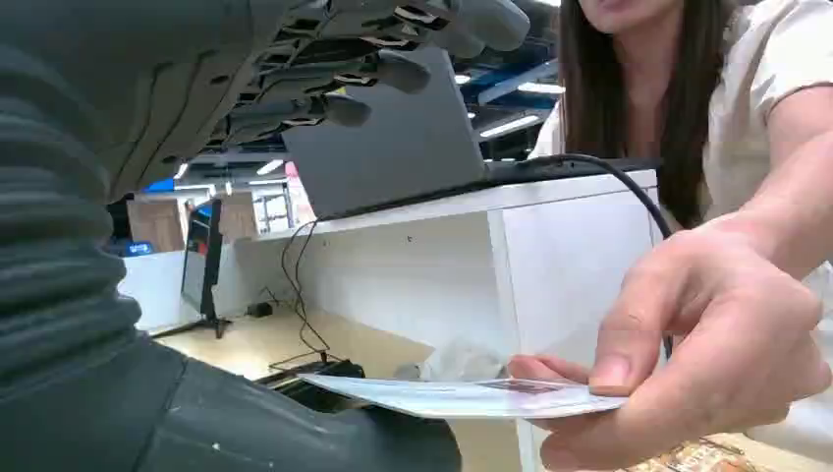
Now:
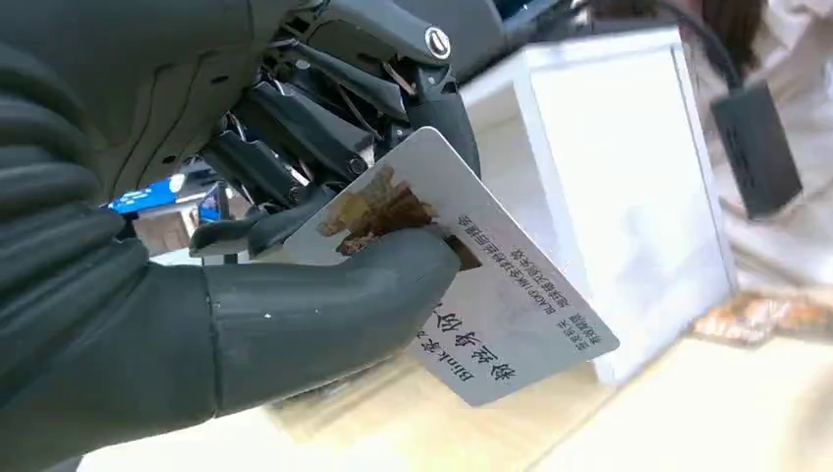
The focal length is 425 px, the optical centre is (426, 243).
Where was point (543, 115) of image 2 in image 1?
[508, 249]
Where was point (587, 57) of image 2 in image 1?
[561, 196]
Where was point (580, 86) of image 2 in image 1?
[549, 222]
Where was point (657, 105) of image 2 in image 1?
[623, 243]
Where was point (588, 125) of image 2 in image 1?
[552, 260]
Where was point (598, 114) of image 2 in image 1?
[563, 250]
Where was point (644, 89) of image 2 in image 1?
[612, 228]
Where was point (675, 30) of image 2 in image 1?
[650, 175]
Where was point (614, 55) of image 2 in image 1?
[587, 195]
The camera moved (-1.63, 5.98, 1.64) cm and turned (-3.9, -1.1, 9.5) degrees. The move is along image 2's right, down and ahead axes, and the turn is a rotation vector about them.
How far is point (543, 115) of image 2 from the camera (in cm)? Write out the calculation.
Same point in image 1: (508, 249)
Lens distortion: small
Corrected for the turn = (508, 249) rotated by (3.9, 1.1, -9.5) degrees = (514, 206)
Shift in y = 206 - 115 = 91 px
Pixels from centre = 206 - 243 = -37 px
Depth = (focal length · move down - pixels from centre · move ahead) / shift = (425 · 5.98 - (-37) · 1.64) / 91 = (2541.5 - (-60.68)) / 91 = 2602.18 / 91 = 28.6 cm
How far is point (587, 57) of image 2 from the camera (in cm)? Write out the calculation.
Same point in image 1: (561, 196)
Lens distortion: small
Corrected for the turn = (561, 196) rotated by (3.9, 1.1, -9.5) degrees = (559, 143)
Shift in y = 143 - 57 = 86 px
Pixels from centre = 143 - 243 = -100 px
Depth = (focal length · move down - pixels from centre · move ahead) / shift = (425 · 5.98 - (-100) · 1.64) / 86 = (2541.5 - (-164)) / 86 = 2705.5 / 86 = 31.5 cm
